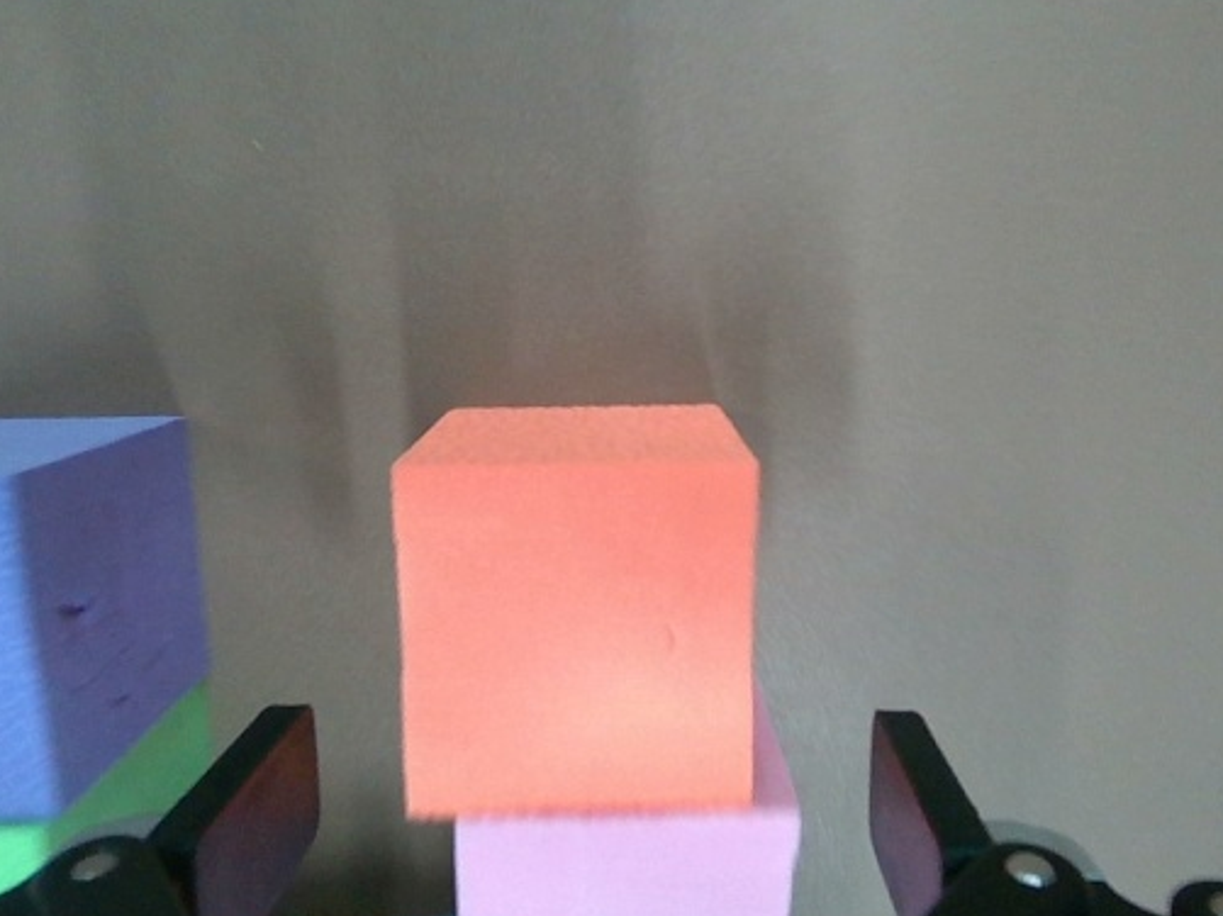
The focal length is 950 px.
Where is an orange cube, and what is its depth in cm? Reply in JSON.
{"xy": [573, 542], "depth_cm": 13.7}
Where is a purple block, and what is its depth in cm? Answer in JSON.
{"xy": [37, 634], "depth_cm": 15.7}
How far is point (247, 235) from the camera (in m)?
0.204
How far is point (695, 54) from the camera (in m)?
0.201
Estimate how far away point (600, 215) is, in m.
0.206
